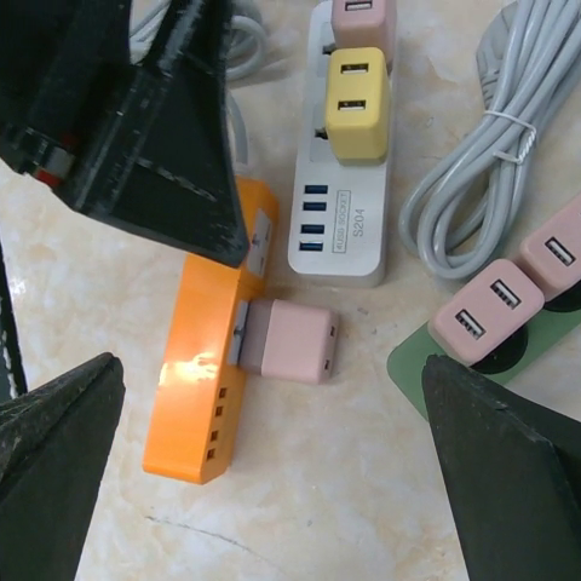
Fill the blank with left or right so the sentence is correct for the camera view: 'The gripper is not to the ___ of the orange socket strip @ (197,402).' left
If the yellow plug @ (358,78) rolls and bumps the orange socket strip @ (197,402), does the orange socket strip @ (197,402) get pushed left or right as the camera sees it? left
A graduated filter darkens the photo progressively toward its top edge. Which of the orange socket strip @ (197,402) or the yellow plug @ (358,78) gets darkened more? the yellow plug
